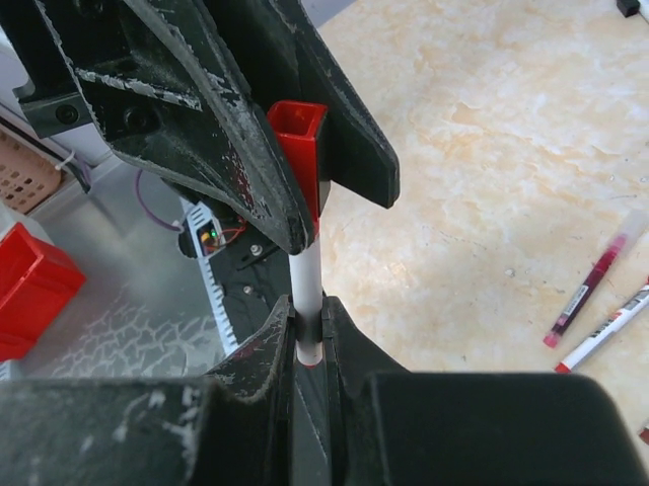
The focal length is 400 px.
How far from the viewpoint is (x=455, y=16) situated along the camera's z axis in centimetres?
53.5

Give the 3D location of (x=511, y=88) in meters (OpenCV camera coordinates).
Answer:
(0.214, -0.180, 0.449)

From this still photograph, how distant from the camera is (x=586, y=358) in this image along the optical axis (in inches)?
12.19

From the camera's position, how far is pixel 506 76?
1.509ft

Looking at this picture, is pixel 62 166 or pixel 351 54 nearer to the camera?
pixel 351 54

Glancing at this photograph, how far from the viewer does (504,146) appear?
16.61 inches

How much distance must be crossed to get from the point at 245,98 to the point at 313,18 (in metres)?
0.682

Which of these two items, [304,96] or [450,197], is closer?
[304,96]

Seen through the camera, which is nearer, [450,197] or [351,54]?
[450,197]

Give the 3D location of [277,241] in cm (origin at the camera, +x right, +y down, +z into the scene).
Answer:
(-1.0, -0.1, 8.8)

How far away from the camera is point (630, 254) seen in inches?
13.07

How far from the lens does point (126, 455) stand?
3.0 centimetres

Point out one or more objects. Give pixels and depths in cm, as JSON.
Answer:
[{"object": "red cap", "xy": [301, 152], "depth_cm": 8.1}, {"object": "pen", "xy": [307, 289], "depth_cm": 12.1}]

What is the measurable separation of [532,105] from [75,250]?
0.684 metres

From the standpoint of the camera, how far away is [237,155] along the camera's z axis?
0.082 meters

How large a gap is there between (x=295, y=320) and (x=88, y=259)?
0.605m

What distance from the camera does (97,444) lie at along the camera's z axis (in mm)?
31

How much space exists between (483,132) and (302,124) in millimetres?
412
